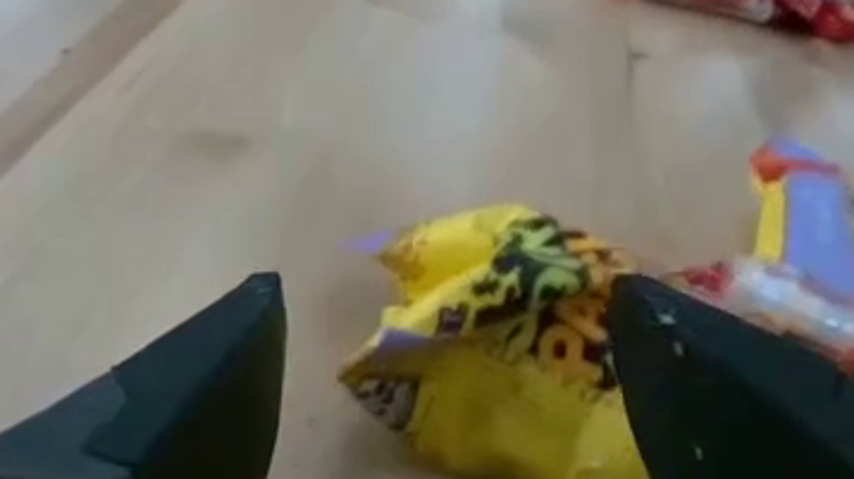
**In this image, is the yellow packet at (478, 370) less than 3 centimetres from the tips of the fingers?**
yes

